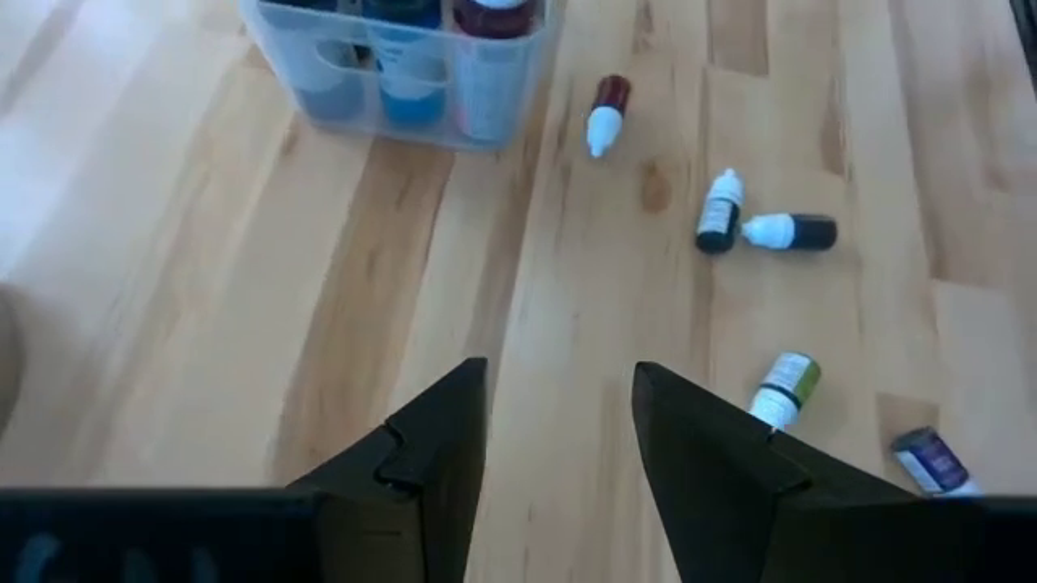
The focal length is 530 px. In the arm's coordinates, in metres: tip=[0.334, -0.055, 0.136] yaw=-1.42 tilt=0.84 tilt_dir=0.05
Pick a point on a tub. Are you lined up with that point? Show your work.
Tub: at (349, 73)
Going straight down, the gripper lands at: (512, 481)
Offset right in the image ≈ -0.082 m
Offset up in the image ≈ 0.160 m
Image right, in the arm's axes = (cos(yaw), sin(yaw)) = (cos(-1.42), sin(-1.42)) = (0.150, -0.989)
Image up, in the arm's axes = (-sin(yaw), cos(yaw)) = (0.989, 0.150)
Move = offset right * image right + offset up * image up = -0.082 * (0.150, -0.989) + 0.160 * (0.989, 0.150) = (0.146, 0.105) m
Target = tip + move = (0.334, -0.055) + (0.146, 0.105) = (0.480, 0.050) m
Distance to move = sqrt(0.146^2 + 0.105^2) = 0.180 m
Lined up (within 0.02 m)? 0.180 >= 0.02, so no
